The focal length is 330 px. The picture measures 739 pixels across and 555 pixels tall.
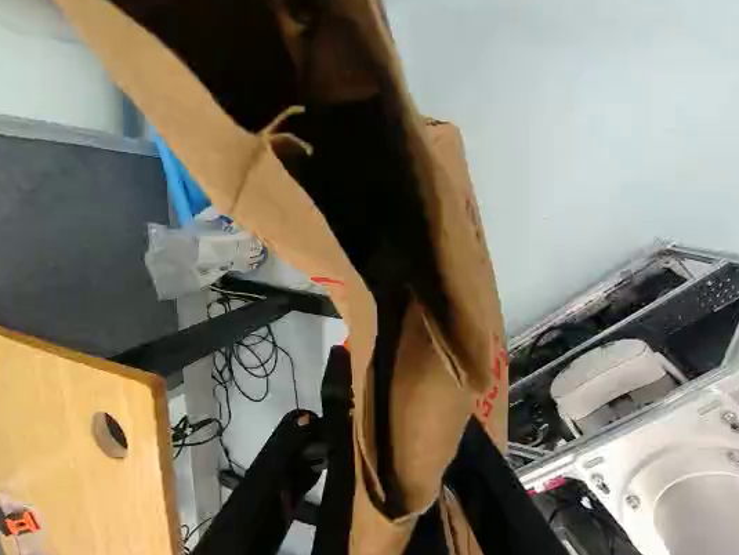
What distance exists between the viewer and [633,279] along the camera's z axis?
740 mm

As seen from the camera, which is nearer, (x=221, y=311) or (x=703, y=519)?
(x=703, y=519)

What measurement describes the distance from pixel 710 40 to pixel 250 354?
161.0 centimetres

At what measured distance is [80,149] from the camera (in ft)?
2.87

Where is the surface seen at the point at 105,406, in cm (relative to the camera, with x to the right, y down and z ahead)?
(-37.8, 18.6, 47.7)

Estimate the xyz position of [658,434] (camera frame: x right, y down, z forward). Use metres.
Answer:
(0.333, 0.181, 0.361)

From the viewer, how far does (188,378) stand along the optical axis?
4.254 feet

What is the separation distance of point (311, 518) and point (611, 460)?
1.27m

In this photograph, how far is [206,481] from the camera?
4.686 ft

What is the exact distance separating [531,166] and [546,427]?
0.65 m

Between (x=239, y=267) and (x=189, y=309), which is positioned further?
(x=189, y=309)

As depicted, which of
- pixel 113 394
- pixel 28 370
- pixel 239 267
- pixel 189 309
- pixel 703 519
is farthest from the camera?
pixel 189 309

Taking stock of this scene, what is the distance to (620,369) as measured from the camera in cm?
47.4

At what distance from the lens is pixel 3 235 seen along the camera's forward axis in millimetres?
745

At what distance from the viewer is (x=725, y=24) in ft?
2.18

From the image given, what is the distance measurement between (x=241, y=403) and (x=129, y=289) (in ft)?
2.09

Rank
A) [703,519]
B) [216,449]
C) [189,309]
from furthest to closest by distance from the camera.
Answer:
[216,449] > [189,309] > [703,519]

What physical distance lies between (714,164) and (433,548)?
1.05 metres

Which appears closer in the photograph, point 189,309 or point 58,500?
point 58,500

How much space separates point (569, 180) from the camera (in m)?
0.83

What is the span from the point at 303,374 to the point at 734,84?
143.3 cm

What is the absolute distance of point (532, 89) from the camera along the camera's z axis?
0.82 meters

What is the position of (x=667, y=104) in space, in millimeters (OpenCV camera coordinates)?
(689, -400, 729)
